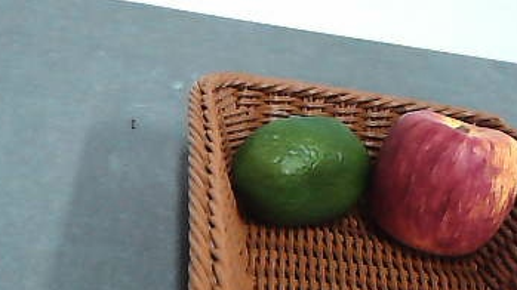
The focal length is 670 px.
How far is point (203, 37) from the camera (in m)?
0.65
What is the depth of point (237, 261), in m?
0.30
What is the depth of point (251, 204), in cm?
34.9
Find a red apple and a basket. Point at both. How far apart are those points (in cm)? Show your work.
Red apple: pixel (445, 182), depth: about 32.8 cm
Basket: pixel (267, 284), depth: about 32.2 cm
Difference across the image: about 10.0 cm
Depth difference = 32.8 - 32.2 = 0.6 cm
Straight-line distance = sqrt(difference across the image^2 + depth difference^2) = sqrt(10.0^2 + 0.6^2) = 10.0 cm
